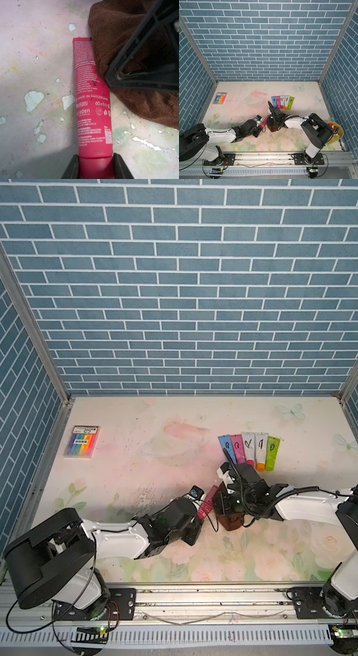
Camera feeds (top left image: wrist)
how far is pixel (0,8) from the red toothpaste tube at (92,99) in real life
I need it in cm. 15.9
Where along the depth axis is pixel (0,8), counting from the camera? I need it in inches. 5.7
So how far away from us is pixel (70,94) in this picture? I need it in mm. 117
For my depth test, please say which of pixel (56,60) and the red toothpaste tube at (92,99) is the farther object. pixel (56,60)
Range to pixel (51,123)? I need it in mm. 107
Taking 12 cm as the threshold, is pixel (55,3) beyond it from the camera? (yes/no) Yes.
